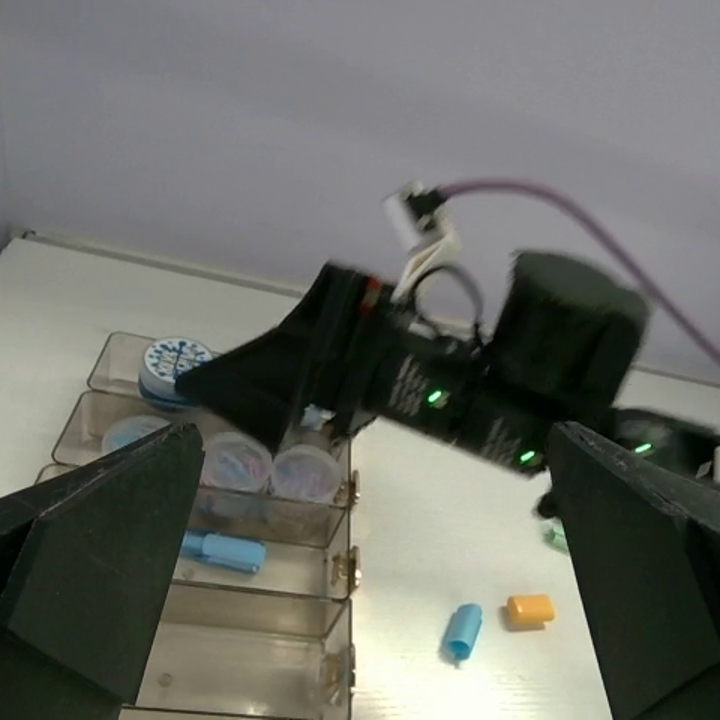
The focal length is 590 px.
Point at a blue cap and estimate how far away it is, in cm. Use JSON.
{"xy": [467, 621], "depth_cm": 48.1}
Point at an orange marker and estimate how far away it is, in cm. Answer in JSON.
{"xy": [527, 608], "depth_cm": 50.8}
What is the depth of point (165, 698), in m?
0.385
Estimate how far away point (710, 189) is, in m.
0.769
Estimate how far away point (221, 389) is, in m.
0.313
